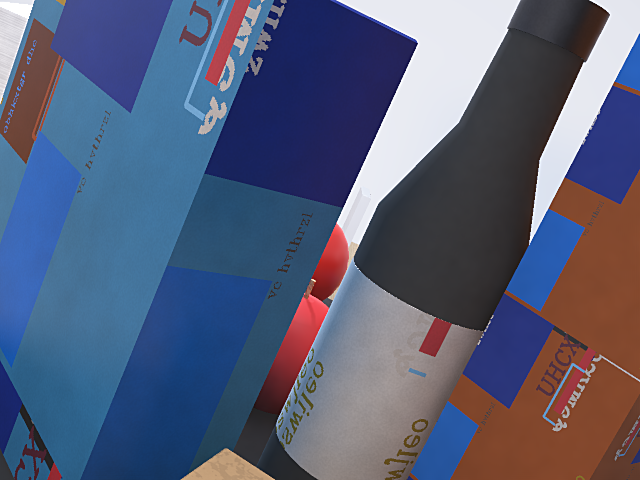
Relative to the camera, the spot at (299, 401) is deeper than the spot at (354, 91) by 2.2 inches.
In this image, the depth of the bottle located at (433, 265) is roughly 10.7 inches.
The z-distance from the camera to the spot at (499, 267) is 10.8 inches.
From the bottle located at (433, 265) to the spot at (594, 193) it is 2.2 inches.
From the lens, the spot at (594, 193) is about 10.1 inches away.
